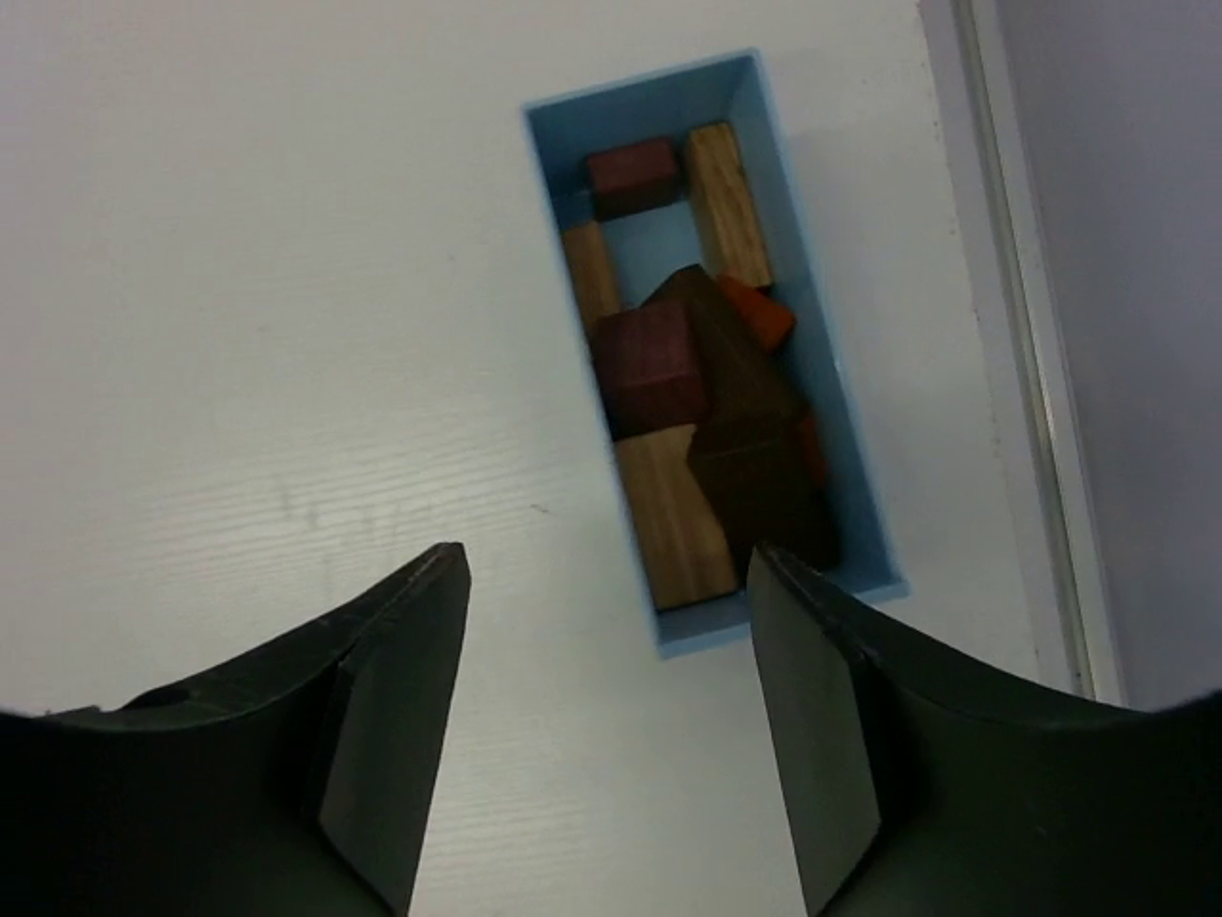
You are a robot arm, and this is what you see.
* **the dark block @ [634, 180] span across:** 3 cm.
* **depth at the dark block @ [634, 180]:** 26 cm.
* **the glossy light blue box @ [663, 104] depth (from camera):** 24 cm.
* **measured distance the glossy light blue box @ [663, 104] to the dark block @ [634, 180]:** 3 cm.
